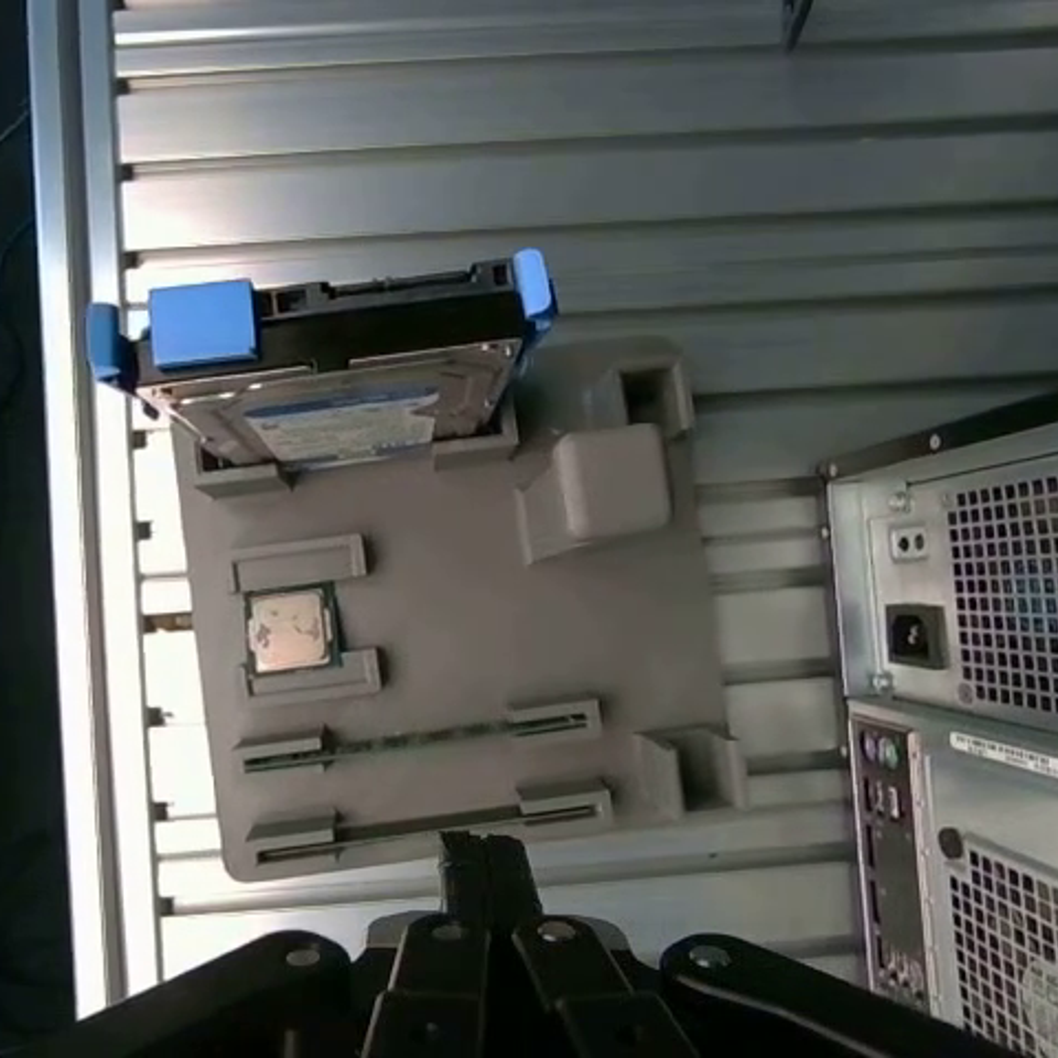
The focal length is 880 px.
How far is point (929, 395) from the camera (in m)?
0.382
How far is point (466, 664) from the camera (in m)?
0.363
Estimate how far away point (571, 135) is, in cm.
38.4
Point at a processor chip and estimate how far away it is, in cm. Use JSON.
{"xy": [289, 622], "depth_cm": 35.4}
